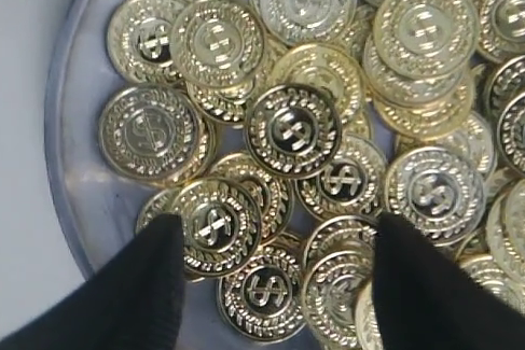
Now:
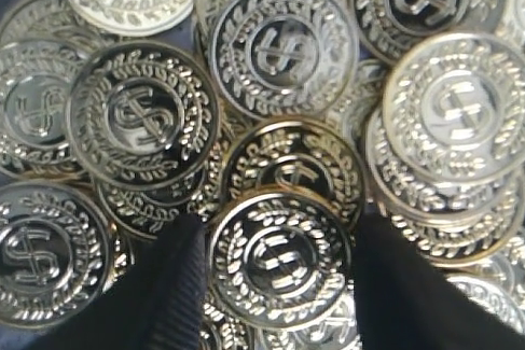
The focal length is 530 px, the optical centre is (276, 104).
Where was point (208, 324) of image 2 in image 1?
[261, 182]
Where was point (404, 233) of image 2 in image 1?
[393, 118]
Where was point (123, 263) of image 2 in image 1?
[206, 139]
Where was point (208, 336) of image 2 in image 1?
[261, 190]
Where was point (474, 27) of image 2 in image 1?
out of view
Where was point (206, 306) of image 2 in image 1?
[260, 172]
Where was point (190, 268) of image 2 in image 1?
on the gripper
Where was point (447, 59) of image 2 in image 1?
out of view
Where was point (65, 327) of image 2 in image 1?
on the gripper
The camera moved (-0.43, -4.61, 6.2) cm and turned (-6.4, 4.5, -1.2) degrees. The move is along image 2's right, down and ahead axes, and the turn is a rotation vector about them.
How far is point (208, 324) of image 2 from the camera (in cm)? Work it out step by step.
Match in image 1: (261, 182)
Lens distortion: small
With the camera's turn undone = (261, 182) rotated by (6.4, -4.5, 1.2) degrees = (218, 122)
Shift in y = 122 - 324 = -202 px
Pixels from centre = 122 - 104 = 18 px
Depth = (focal length * move down - pixels from centre * move ahead) / shift = (530 * (-4.61) - 18 * 6.2) / (-202) = (-2443.3 - 111.6) / (-202) = -2554.9 / (-202) = 12.6 cm
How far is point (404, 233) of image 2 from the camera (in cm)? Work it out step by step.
Match in image 1: (393, 118)
Lens distortion: small
With the camera's turn undone = (393, 118) rotated by (6.4, -4.5, 1.2) degrees = (351, 61)
Shift in y = 61 - 233 = -172 px
Pixels from centre = 61 - 104 = -43 px
Depth = (focal length * move down - pixels from centre * move ahead) / shift = (530 * (-4.61) - (-43) * 6.2) / (-172) = (-2443.3 - (-266.6)) / (-172) = -2176.7 / (-172) = 12.7 cm
